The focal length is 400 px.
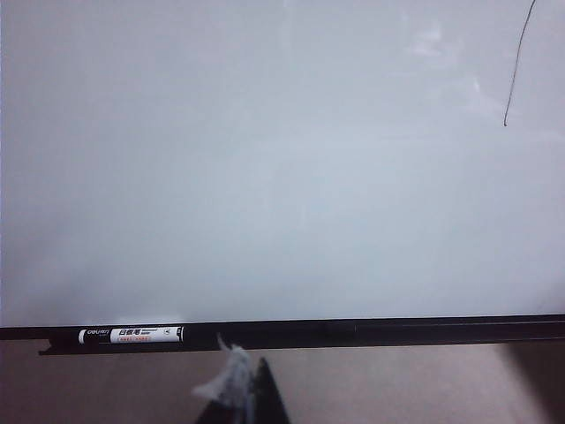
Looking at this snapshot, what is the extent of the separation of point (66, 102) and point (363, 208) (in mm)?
291

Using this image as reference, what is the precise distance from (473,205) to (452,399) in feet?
0.638

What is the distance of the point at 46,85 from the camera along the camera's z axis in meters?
0.352

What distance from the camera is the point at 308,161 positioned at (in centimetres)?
38.1

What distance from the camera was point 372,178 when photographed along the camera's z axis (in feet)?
1.276

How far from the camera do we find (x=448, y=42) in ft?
1.109

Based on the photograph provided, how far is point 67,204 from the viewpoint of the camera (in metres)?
0.401

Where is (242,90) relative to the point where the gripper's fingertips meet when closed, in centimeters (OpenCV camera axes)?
(-3.3, -14.6, 25.9)

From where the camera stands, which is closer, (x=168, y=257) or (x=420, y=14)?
(x=420, y=14)

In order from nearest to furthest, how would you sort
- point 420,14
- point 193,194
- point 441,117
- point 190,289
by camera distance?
1. point 420,14
2. point 441,117
3. point 193,194
4. point 190,289

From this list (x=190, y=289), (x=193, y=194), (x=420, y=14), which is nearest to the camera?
(x=420, y=14)

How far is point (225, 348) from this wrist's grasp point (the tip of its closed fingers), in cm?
38.0

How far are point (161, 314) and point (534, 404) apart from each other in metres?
0.404

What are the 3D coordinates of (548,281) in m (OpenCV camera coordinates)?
(0.287, 0.076, 0.446)

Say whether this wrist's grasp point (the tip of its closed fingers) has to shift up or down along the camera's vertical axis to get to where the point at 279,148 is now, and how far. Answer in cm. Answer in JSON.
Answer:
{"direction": "up", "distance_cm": 9.8}

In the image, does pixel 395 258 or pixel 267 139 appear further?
pixel 395 258

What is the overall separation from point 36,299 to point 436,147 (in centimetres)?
45.6

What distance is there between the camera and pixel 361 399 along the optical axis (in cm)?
40.0

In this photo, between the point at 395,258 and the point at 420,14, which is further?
the point at 395,258

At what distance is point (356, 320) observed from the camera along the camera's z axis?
0.464 m

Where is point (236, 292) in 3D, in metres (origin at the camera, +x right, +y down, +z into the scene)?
(-0.060, 0.089, 0.448)

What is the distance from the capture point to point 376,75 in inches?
13.73

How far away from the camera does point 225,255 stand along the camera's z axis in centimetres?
42.7

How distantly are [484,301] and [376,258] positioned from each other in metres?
0.140

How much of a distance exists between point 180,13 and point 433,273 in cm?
35.2

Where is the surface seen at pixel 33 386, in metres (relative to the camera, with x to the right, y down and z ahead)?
(-0.274, 0.185, 0.428)

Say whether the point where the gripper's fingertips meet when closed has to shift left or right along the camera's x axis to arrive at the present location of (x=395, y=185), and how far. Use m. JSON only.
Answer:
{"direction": "right", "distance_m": 0.113}
